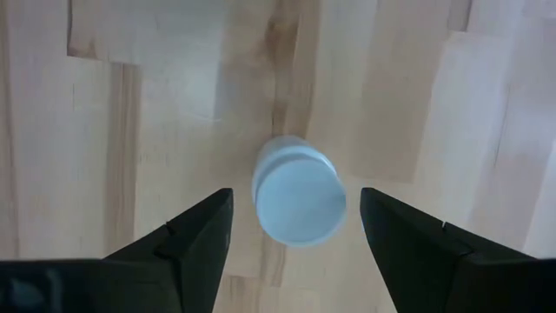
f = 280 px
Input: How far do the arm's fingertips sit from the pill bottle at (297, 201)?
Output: 0.3 cm
